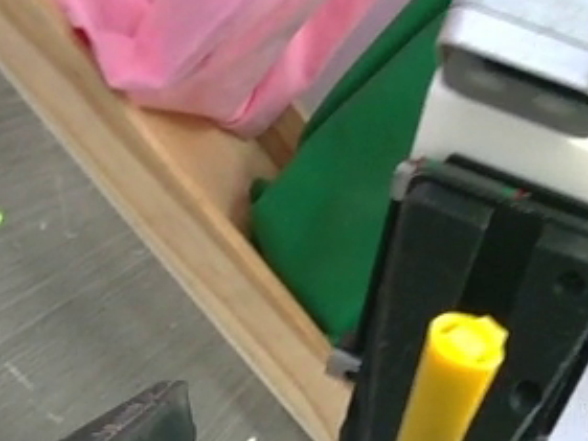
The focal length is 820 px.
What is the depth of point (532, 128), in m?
0.21
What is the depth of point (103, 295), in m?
0.48
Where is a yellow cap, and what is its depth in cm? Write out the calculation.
Pixel: (465, 345)
Edge pixels: (414, 387), (478, 406)
Span in the image = √((478 − 414)² + (406 − 387)²) = 67 px
True span ≈ 1.1 cm
Distance = focal length × true span / span in the image = 820 × 1.1 / 67 = 13.5 cm
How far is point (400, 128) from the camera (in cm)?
55.4
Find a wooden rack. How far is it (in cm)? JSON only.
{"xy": [172, 170], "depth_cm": 50.8}
